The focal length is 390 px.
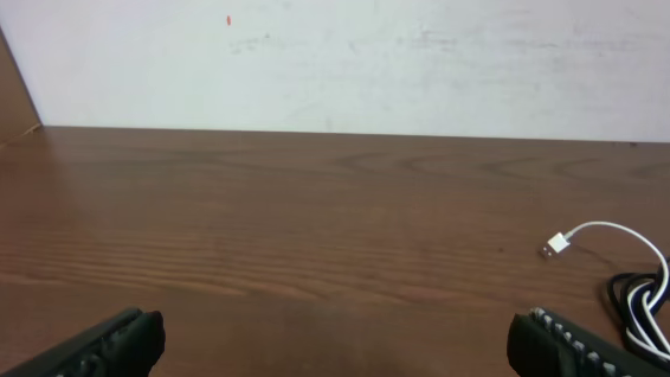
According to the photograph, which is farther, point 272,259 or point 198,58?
point 198,58

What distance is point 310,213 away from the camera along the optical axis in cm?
42.3

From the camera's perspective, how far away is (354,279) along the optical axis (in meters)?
0.34

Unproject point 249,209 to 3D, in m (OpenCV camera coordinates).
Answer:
(-0.096, 0.023, 0.430)

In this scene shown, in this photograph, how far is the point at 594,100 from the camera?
22.07 inches

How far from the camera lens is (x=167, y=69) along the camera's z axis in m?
0.58

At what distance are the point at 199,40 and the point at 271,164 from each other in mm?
210

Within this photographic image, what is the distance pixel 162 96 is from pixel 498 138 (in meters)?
0.53

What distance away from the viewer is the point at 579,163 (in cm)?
52.3

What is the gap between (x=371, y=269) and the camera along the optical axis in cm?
34.7

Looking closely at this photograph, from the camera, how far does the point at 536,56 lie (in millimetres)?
534

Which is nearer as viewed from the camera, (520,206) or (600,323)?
(600,323)

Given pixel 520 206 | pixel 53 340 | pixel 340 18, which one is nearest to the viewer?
pixel 53 340

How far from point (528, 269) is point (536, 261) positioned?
0.055 ft

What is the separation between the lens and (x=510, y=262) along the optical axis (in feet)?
1.16

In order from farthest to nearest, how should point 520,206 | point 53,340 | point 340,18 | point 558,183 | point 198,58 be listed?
point 198,58 → point 340,18 → point 558,183 → point 520,206 → point 53,340

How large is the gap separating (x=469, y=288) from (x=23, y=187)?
1.733ft

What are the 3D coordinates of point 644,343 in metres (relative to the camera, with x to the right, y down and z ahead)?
(0.216, 0.108, 0.261)

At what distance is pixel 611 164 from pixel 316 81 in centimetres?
42.8

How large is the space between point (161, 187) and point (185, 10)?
0.25 m

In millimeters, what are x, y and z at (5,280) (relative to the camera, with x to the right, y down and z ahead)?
(-291, 81, 338)

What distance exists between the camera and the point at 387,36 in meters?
0.53

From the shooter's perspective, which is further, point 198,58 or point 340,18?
point 198,58
